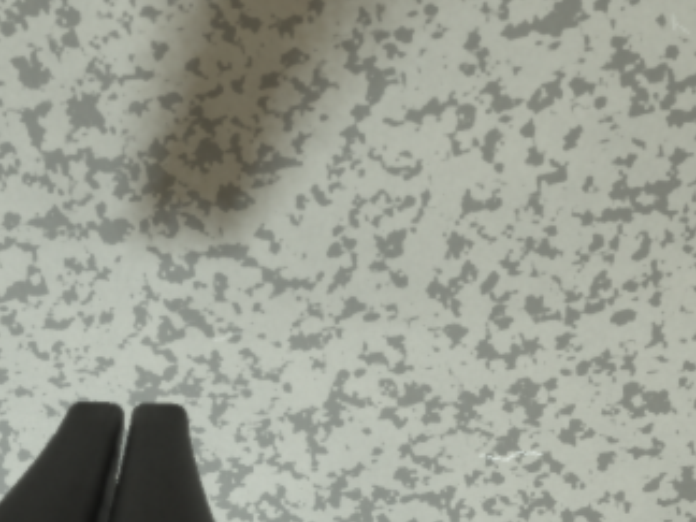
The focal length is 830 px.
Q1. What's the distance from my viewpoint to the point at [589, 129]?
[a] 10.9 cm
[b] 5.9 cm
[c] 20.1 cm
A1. a

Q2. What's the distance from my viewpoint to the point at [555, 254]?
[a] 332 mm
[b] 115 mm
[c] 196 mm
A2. b

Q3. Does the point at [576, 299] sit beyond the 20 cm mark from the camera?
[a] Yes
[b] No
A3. b

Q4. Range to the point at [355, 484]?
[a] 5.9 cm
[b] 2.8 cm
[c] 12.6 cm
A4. c

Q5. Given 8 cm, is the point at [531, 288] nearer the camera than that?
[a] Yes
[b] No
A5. b

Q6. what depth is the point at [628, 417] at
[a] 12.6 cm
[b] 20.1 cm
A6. a

